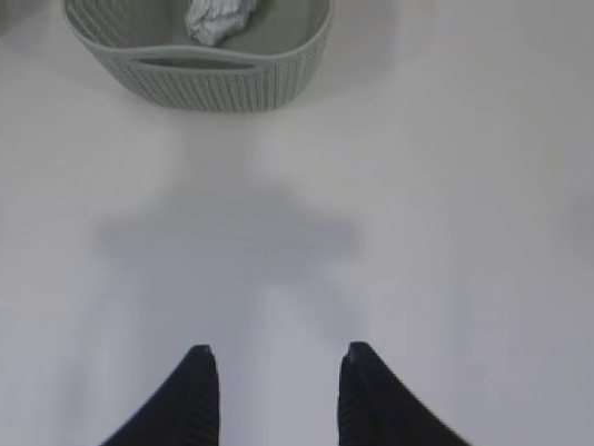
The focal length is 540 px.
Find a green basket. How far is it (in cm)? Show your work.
Location: (203, 78)
Edges: (93, 56), (322, 56)
Span in pixels = 322 - 93 = 229 px
Physical span ~ 12.7 cm
Depth = focal length * physical span / span in pixels = 540 * 12.7 / 229 = 29.9 cm
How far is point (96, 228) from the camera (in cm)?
36.3
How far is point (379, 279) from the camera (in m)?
0.35
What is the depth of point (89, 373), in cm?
34.5
